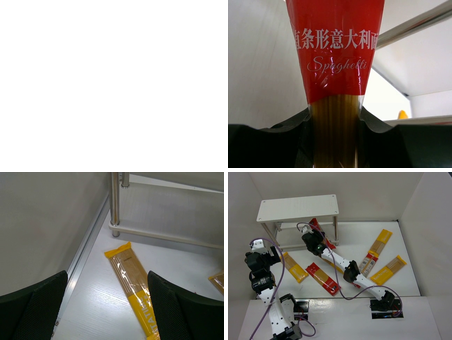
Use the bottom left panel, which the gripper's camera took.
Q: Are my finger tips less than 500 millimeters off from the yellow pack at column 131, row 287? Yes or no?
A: yes
